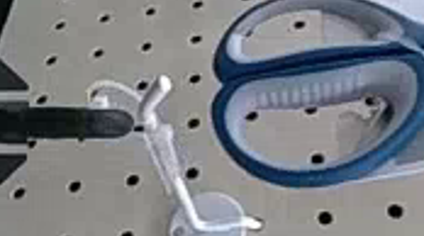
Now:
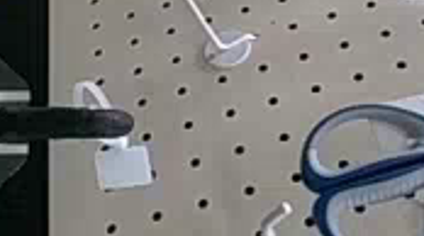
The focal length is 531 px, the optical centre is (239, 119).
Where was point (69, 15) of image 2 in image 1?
out of view
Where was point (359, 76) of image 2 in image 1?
hidden
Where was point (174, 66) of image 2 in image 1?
out of view
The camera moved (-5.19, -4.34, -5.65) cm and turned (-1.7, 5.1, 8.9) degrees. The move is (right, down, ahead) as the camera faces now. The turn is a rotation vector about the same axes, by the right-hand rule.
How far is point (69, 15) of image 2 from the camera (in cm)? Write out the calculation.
In image 1: out of view, so can't triangulate
Depth by eye ≈ 43.1 cm
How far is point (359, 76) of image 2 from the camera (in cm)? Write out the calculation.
In image 1: hidden, so can't triangulate
Depth by eye ≈ 35.0 cm
